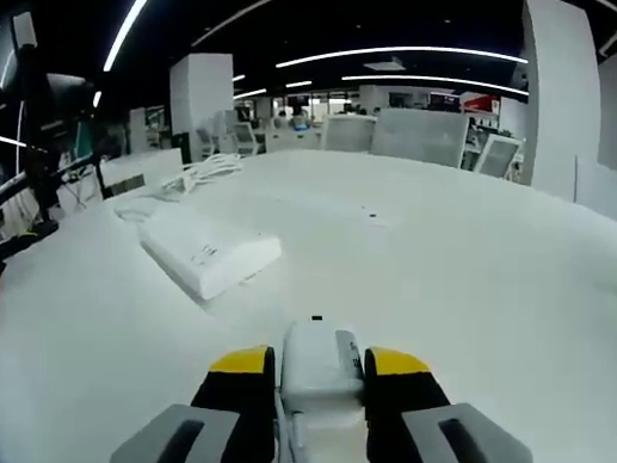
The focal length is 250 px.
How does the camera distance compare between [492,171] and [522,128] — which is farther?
[522,128]

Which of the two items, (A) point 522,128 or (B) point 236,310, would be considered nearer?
(B) point 236,310

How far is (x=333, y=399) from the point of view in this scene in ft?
0.274

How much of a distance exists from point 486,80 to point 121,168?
5.261 metres

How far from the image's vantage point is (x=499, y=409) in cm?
8.5

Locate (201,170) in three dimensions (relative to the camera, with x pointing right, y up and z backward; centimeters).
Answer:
(-25.1, 14.5, -54.3)

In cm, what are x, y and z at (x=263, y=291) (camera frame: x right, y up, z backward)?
(-3.8, -5.0, -20.6)

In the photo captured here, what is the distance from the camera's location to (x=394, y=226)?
312mm

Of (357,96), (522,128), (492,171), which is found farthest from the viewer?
(357,96)

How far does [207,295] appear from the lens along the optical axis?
19.0cm

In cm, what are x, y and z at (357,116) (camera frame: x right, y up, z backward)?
(34.0, 82.5, -165.0)

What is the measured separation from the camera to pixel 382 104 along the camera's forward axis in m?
4.444

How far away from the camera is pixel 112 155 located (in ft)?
13.192

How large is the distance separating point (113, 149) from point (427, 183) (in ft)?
19.359

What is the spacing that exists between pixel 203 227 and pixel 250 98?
17.512ft

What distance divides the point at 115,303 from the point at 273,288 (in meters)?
0.164

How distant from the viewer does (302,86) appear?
4602mm

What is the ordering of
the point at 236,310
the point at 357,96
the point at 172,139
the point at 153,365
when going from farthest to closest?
1. the point at 357,96
2. the point at 172,139
3. the point at 236,310
4. the point at 153,365

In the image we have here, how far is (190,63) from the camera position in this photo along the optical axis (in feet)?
11.480

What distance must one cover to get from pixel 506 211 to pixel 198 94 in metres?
4.867

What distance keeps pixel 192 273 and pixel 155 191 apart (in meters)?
0.504

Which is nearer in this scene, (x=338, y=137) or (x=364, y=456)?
(x=364, y=456)

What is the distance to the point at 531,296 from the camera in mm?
163
